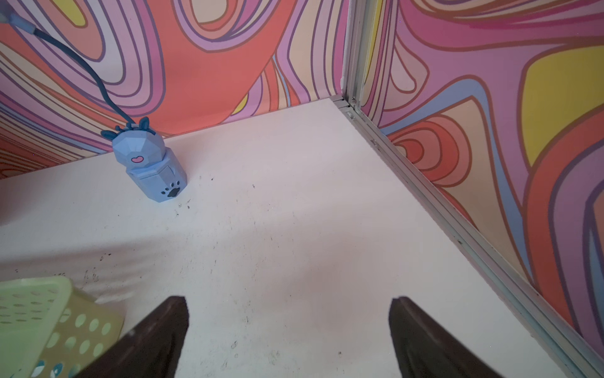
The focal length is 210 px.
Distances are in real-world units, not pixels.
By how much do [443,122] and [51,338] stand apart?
1.526 feet

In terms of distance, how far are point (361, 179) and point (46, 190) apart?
521 millimetres

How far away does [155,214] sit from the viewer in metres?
0.306

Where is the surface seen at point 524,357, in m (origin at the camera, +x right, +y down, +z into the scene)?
(0.202, 0.137, 0.185)

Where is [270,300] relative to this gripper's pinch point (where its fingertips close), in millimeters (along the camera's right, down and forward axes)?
(-25, 60, 129)

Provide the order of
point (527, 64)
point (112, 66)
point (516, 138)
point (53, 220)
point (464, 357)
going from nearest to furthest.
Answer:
point (464, 357), point (527, 64), point (516, 138), point (53, 220), point (112, 66)

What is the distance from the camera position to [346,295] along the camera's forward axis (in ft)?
0.733

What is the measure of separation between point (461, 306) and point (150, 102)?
566mm

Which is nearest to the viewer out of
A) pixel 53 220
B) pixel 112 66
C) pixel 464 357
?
pixel 464 357

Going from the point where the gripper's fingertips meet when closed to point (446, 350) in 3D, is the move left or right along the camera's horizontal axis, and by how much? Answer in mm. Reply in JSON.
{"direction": "right", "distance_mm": 46}

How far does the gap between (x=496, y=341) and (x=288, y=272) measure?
0.202m

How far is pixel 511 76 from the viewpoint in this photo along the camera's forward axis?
0.736ft

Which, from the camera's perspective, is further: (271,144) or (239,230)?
(271,144)

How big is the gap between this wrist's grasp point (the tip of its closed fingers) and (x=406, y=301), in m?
0.047

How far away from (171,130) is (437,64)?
0.500m

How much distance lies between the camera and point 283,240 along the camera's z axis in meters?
0.268

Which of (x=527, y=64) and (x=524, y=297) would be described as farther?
(x=524, y=297)

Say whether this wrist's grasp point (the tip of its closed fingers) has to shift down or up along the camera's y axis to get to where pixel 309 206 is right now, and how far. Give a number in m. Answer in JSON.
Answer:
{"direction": "up", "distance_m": 0.027}

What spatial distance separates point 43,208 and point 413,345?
0.502 metres

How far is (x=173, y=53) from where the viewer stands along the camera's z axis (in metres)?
0.383

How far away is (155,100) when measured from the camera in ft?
1.380

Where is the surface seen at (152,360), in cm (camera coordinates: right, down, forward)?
(-5.0, 5.7, 7.5)

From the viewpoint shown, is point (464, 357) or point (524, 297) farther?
point (524, 297)

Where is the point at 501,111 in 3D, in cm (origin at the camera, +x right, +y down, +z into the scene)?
(23.8, -8.1, 24.0)

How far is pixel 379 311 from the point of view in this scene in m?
0.212

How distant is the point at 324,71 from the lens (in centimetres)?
48.6

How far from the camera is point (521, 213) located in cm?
24.6
